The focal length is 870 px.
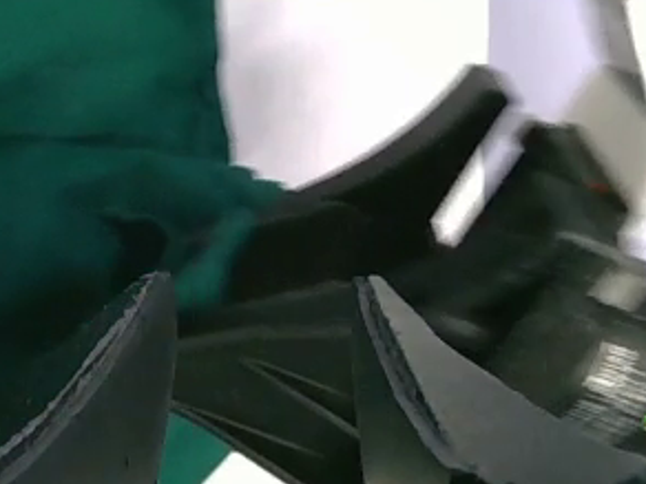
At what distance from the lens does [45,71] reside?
9.41 inches

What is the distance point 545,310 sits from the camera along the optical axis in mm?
200

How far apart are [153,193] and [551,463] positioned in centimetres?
20.6

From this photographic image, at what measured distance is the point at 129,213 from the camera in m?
0.255

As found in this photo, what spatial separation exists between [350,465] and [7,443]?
0.530 feet

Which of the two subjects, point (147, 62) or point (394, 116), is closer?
point (147, 62)

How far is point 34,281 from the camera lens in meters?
0.230

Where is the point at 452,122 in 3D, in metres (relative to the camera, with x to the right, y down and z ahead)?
(0.037, -0.034, 0.247)

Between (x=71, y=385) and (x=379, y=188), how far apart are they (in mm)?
168

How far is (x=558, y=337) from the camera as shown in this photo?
0.672ft

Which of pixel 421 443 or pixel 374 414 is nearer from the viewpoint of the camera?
pixel 421 443

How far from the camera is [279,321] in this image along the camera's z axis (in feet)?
0.697

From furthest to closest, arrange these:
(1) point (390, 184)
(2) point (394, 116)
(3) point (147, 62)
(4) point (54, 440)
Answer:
(2) point (394, 116) > (3) point (147, 62) > (1) point (390, 184) > (4) point (54, 440)

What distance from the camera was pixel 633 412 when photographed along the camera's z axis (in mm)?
229

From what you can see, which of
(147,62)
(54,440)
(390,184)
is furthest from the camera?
(147,62)

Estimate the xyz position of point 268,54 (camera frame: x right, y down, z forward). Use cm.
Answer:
(-2.2, -7.5, 34.2)

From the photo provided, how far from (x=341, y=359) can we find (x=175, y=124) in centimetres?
11.8

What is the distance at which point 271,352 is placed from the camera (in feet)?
0.705

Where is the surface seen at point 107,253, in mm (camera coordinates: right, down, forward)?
(-63, 3, 253)

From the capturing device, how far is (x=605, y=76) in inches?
9.01

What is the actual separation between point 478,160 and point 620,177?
0.156ft

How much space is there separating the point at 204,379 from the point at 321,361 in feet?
0.098

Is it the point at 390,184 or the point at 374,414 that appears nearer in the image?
the point at 374,414
